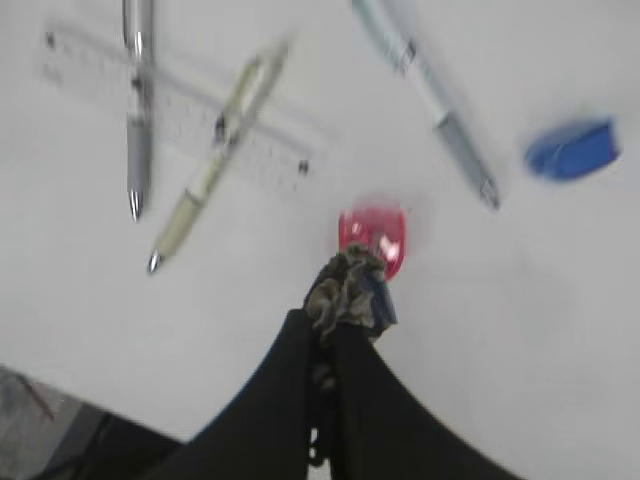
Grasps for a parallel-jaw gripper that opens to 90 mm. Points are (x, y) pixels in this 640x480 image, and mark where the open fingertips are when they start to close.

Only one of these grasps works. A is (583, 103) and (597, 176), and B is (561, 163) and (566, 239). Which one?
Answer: A

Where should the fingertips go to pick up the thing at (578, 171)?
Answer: [[549, 112], [576, 187]]

